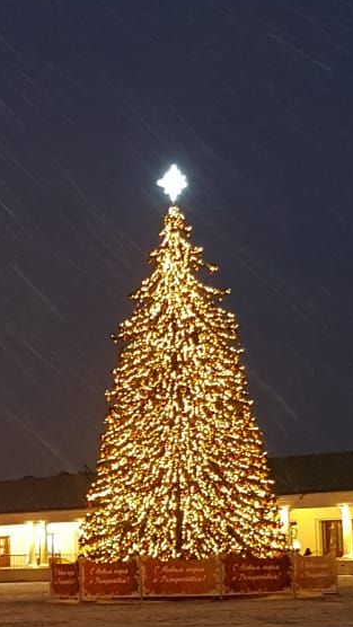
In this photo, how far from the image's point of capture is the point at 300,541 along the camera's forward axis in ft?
160

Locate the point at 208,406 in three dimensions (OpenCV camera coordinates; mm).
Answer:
(897, 2651, 28931)

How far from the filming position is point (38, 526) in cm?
5282

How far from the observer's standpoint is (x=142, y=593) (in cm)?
2692

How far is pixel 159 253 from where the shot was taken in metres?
30.1

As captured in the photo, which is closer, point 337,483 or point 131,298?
point 131,298

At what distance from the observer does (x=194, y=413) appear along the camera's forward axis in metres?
28.7

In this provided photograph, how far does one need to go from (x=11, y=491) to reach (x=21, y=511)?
3.68 m

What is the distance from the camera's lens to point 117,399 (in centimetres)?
2966

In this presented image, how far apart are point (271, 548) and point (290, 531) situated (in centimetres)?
1848

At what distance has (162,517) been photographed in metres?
28.1

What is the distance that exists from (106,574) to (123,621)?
293 inches

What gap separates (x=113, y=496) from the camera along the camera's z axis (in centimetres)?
2893

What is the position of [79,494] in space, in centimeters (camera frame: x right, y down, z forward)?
(-538, 1003, 5584)

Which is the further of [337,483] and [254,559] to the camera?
[337,483]

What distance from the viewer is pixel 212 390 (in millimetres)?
29241

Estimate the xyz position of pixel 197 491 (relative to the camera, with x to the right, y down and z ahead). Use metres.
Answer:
(0.61, 4.95, 28.14)

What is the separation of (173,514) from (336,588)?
5.77 m

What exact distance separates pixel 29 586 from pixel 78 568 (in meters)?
15.8

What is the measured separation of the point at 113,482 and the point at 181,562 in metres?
3.55
